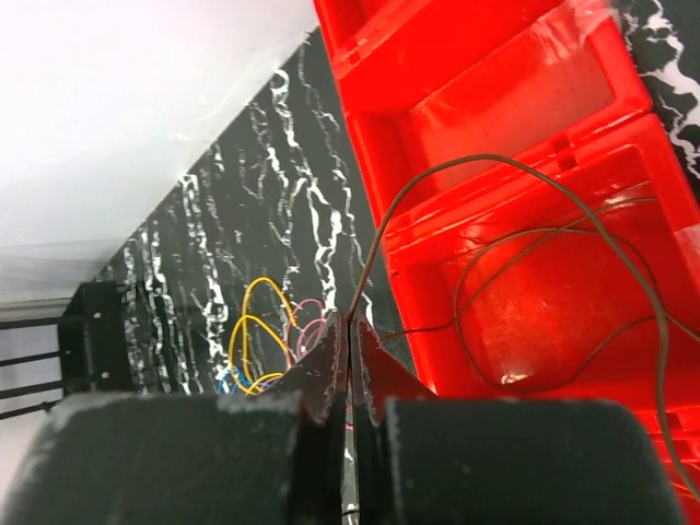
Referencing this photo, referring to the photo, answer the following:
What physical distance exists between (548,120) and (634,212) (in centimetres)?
7.6

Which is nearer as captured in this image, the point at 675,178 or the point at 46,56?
the point at 675,178

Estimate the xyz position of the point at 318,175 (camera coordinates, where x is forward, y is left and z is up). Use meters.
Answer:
(0.405, 0.034, 0.087)

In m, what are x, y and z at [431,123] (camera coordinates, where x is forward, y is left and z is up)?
(0.317, -0.057, 0.107)

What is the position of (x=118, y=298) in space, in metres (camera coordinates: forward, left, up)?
(0.706, 0.391, -0.051)

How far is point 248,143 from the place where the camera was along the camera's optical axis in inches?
18.98

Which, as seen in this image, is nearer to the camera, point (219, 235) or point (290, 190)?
point (290, 190)

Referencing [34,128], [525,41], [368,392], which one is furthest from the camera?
[34,128]

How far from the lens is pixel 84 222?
2.060ft

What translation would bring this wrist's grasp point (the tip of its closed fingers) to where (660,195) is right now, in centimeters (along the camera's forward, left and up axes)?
(1.4, -11.9, 4.7)

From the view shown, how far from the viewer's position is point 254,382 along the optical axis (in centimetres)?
47.8

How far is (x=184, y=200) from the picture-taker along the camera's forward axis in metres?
0.587

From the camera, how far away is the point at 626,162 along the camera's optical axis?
0.594ft

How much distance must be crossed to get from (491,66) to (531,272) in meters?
0.140

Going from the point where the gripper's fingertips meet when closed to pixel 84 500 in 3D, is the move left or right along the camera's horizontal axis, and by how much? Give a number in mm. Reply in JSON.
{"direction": "left", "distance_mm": 17}

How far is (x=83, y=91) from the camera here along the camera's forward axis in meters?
0.396

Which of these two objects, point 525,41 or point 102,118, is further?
point 102,118

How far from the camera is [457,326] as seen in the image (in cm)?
30.2

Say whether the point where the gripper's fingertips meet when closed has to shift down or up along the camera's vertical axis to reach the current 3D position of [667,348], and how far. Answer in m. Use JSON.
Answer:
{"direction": "down", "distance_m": 0.022}

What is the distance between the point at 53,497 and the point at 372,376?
66 millimetres

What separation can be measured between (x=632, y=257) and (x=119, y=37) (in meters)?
0.414

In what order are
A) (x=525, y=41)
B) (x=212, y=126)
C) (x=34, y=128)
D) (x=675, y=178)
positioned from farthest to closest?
(x=212, y=126), (x=34, y=128), (x=525, y=41), (x=675, y=178)

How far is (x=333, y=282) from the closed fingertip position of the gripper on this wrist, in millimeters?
246

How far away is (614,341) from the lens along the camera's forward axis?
0.238 metres

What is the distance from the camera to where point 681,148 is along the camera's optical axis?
0.722 feet

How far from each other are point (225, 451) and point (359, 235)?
0.342 meters

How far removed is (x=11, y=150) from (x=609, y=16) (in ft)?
1.755
